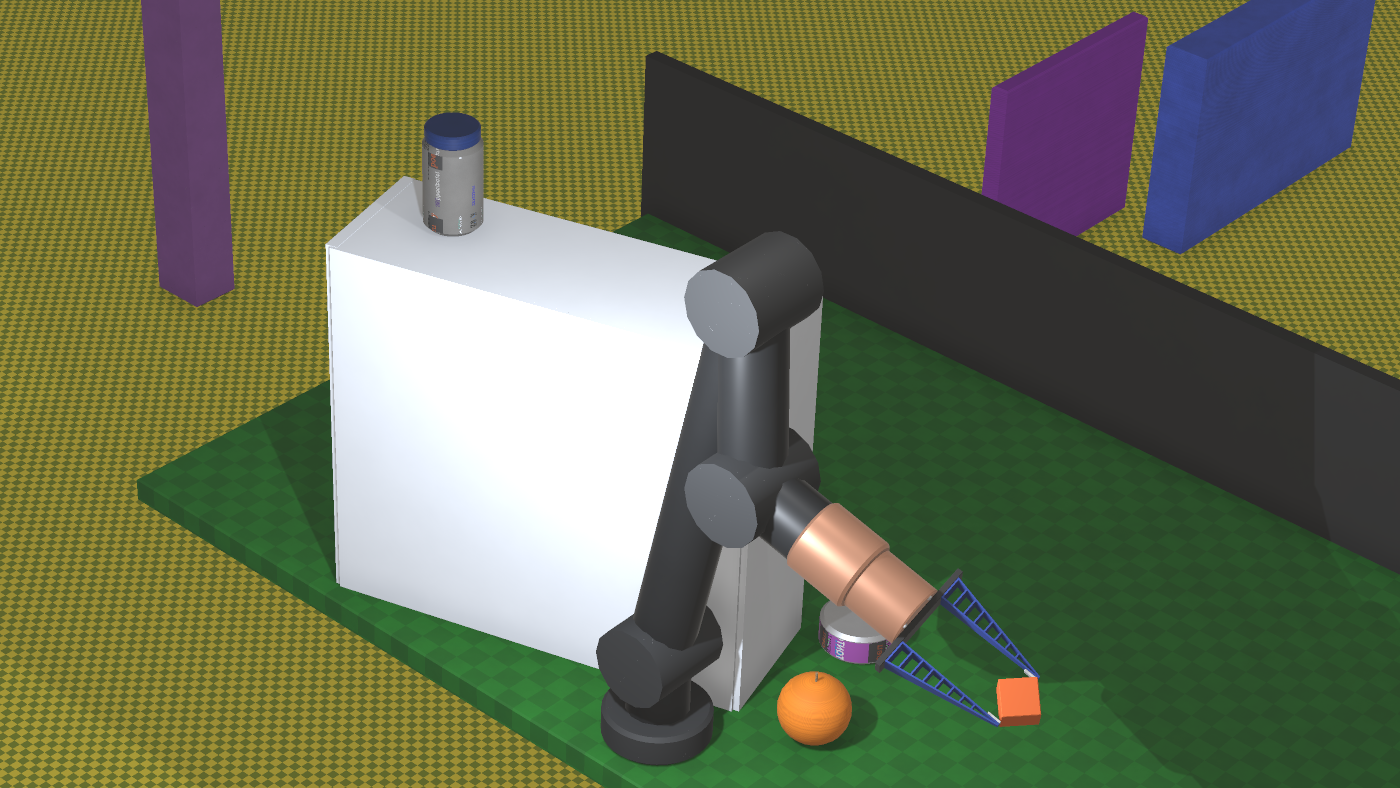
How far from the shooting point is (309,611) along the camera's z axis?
482.1cm

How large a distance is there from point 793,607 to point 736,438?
479 mm

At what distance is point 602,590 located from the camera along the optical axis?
127.50 inches

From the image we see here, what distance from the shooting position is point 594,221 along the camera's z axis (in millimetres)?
5831

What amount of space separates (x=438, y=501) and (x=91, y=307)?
2392 mm

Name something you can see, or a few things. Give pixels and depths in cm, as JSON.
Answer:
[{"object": "jar", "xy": [453, 174], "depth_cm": 315.2}]

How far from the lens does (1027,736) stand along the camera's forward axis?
322.7cm

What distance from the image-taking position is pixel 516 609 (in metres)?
3.303

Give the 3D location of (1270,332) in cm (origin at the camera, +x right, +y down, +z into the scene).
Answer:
(61.8, -6.7, 347.5)

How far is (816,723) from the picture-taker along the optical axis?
10.376 feet

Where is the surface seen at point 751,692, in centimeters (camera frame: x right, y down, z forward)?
(5.2, 30.4, 326.6)

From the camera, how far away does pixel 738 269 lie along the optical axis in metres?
2.816

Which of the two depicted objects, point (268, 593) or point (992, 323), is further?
point (268, 593)

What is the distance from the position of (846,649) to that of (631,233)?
90.2 cm

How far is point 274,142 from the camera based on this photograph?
603.6 cm

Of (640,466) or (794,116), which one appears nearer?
(640,466)

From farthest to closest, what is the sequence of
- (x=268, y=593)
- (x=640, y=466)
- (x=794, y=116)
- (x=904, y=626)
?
(x=268, y=593), (x=794, y=116), (x=640, y=466), (x=904, y=626)

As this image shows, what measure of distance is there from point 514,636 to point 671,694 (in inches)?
9.60
